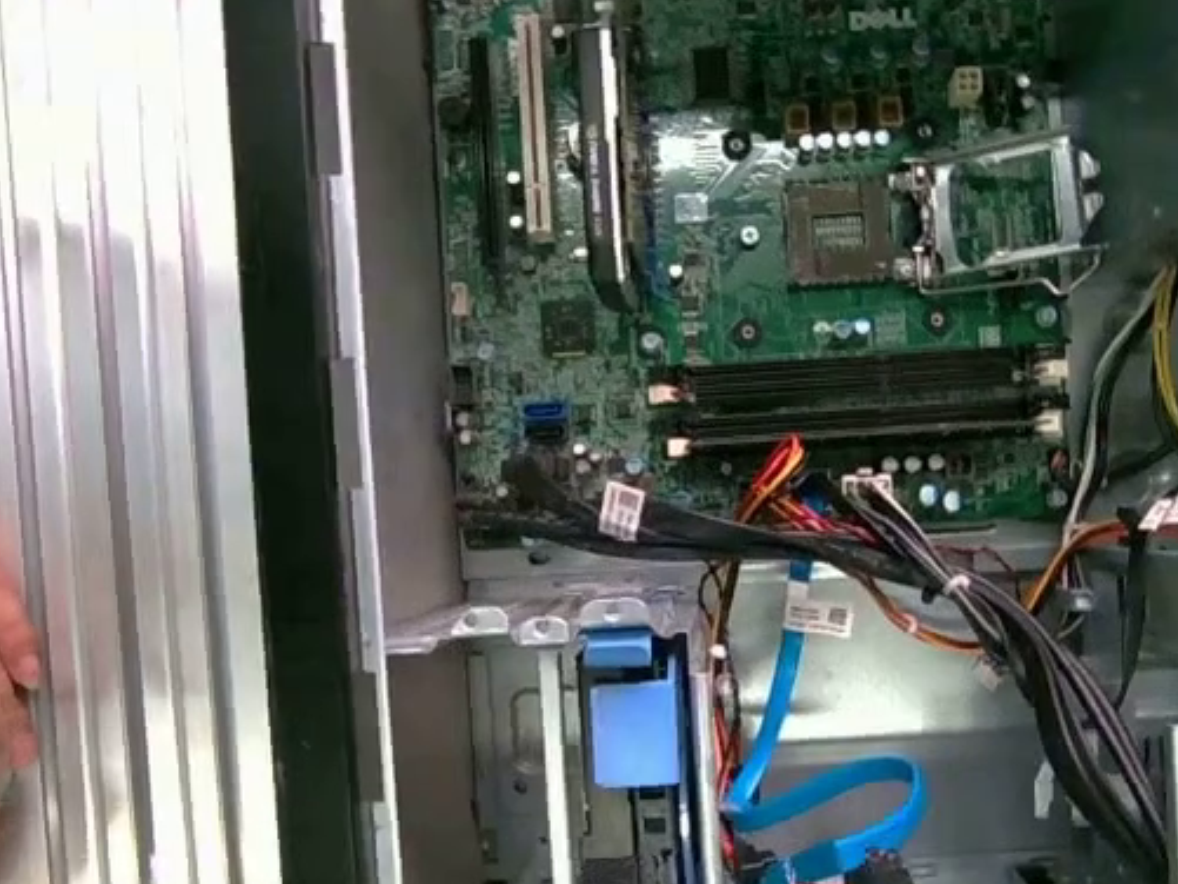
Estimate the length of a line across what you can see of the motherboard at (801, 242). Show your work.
Physical size: about 24.6 cm
Endpoints: (443, 242), (1082, 242)
Apparent size = 1082 - 443 = 639 px
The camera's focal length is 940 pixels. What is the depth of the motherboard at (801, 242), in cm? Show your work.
Distance from the camera = focal length * physical size / apparent size = 940 * 24.6 / 639 = 36.2 cm
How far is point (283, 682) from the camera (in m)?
0.220
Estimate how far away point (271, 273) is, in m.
0.218
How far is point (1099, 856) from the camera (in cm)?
36.8
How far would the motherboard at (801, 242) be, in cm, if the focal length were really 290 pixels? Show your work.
Distance from the camera = focal length * physical size / apparent size = 290 * 24.6 / 639 = 11.2 cm
